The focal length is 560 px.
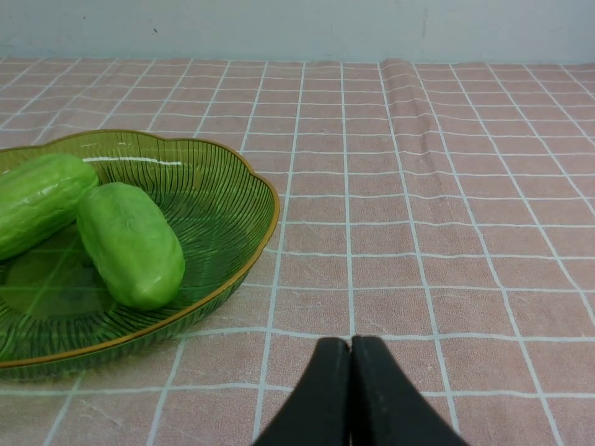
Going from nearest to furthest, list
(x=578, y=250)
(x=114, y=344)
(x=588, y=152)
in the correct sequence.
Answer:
(x=114, y=344)
(x=578, y=250)
(x=588, y=152)

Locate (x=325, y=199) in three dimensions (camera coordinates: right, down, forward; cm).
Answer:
(2.2, -1.9, 45.0)

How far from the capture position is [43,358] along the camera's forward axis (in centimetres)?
25.9

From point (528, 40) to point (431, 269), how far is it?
0.482 metres

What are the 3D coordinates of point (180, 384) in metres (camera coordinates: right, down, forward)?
(-0.060, 0.083, 0.293)

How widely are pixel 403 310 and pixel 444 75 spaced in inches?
17.59

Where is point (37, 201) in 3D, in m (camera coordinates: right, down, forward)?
(-0.168, -0.014, 0.378)

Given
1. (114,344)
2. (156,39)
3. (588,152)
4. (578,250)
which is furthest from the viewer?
(156,39)

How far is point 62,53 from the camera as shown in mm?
744

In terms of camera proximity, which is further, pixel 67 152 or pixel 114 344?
pixel 67 152

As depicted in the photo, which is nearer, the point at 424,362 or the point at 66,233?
the point at 424,362

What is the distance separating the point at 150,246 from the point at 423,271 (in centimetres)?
17.4

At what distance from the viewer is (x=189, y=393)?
0.287 metres

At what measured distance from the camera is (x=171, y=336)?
0.317 meters

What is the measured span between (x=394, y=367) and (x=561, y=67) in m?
0.738

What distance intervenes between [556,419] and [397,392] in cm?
22.7

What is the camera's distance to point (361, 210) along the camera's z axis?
0.434 meters

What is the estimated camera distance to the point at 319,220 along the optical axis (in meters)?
0.423

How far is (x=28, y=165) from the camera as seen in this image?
15.86 inches

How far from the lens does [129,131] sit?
17.89 inches

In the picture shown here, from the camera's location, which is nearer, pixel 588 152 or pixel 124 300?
pixel 124 300

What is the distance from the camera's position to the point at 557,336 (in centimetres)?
32.0

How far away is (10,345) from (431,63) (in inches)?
23.55
